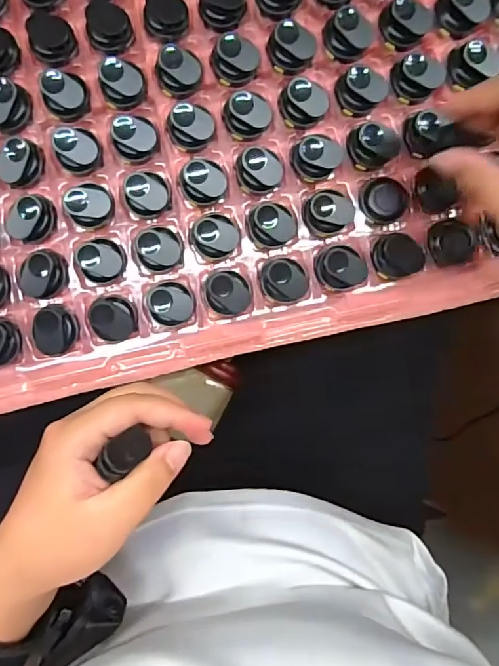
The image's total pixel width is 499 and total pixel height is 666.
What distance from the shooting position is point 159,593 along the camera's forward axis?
0.340 m

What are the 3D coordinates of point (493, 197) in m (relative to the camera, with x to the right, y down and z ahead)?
(0.118, -0.070, 0.244)

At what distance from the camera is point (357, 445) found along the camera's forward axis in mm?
568

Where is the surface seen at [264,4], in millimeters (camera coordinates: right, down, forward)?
(8, -216, 287)

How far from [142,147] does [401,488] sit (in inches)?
17.51

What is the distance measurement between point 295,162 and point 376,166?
55 mm

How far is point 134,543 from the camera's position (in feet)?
1.146

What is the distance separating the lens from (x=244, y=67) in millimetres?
281

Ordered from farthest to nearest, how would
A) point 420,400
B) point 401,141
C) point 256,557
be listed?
point 420,400 → point 256,557 → point 401,141

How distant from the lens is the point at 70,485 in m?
0.230

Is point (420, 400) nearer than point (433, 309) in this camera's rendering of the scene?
No

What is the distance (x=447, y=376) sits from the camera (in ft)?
1.872

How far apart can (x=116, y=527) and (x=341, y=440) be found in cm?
37.9

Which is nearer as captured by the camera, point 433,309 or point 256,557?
point 433,309

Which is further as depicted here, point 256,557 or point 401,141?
point 256,557

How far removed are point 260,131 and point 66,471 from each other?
0.754 feet

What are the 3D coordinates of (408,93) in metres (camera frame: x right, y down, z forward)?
(0.100, -0.160, 0.307)

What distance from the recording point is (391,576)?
410mm

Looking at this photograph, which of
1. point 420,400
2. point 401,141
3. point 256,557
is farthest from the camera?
point 420,400

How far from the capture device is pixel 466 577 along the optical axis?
1035 mm

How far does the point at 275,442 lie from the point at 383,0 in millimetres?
457

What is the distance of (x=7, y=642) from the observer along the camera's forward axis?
262 millimetres

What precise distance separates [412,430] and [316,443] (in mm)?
107
